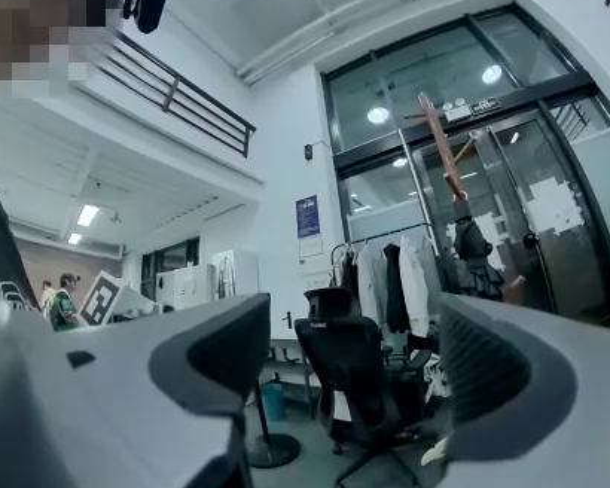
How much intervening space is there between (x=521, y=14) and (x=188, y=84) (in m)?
4.84

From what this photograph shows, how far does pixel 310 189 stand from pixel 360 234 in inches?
29.92

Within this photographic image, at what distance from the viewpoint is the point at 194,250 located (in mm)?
4303

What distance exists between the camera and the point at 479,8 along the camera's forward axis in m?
1.45

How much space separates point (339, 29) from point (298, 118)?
62.35 inches

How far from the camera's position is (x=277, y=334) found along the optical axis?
8.419 feet

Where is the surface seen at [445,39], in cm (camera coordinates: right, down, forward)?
(194.9, -289.8, 195.0)

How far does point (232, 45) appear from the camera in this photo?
280.2cm

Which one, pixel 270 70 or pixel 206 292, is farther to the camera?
pixel 270 70

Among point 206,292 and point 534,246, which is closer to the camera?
point 534,246

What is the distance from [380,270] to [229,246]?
211.0 centimetres

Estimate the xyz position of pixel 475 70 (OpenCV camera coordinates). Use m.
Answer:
(2.109, -2.122, 1.751)

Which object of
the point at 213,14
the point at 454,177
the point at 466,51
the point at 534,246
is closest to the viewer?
the point at 454,177

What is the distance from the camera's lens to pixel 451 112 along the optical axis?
1771 millimetres

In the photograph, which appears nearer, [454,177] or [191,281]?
[454,177]

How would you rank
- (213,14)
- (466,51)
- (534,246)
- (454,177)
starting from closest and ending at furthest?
(454,177) → (534,246) → (466,51) → (213,14)

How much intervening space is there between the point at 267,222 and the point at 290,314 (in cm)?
111.3

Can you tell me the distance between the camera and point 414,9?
1813 mm

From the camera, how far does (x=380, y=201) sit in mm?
2358

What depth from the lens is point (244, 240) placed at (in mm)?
3016

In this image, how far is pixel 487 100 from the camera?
1.55m

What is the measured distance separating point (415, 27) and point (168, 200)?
4.62m

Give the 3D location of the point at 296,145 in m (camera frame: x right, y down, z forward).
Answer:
(-0.137, -1.247, 2.699)
